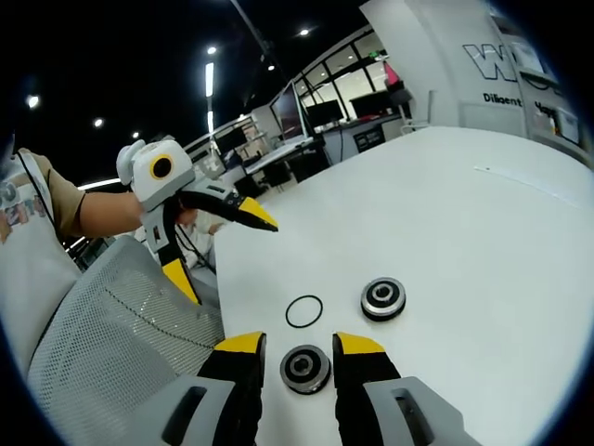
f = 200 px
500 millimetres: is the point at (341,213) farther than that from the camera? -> No
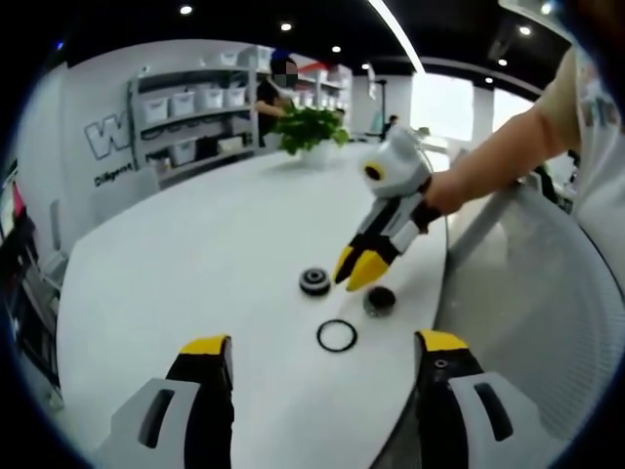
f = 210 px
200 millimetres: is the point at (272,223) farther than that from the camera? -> Yes
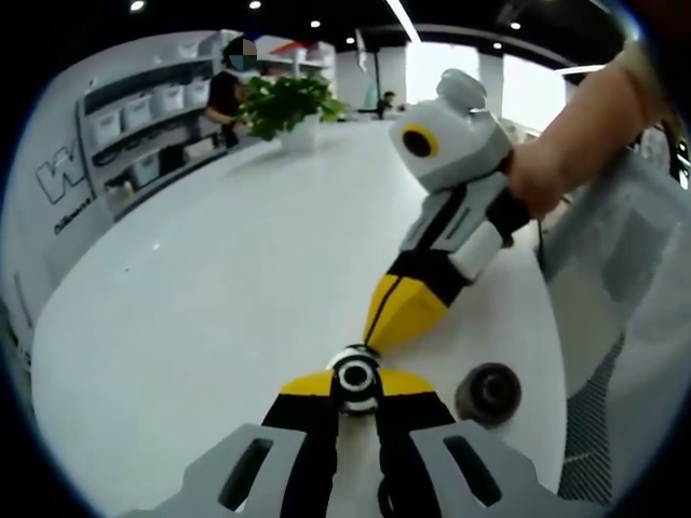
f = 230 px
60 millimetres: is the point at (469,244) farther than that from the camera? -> Yes
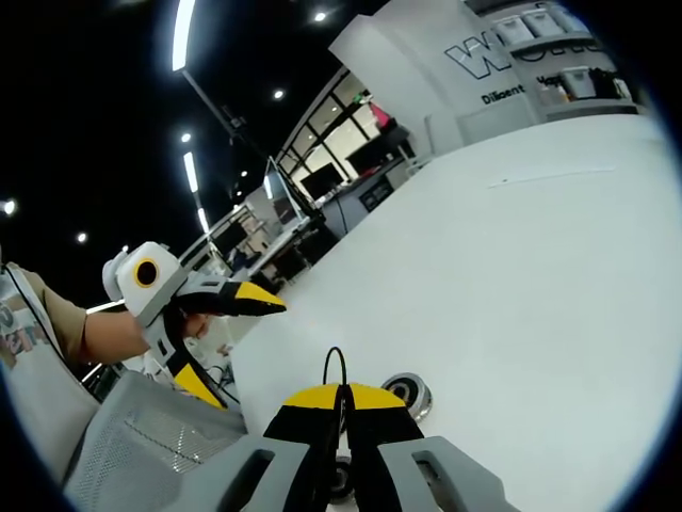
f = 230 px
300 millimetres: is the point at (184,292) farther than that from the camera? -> No
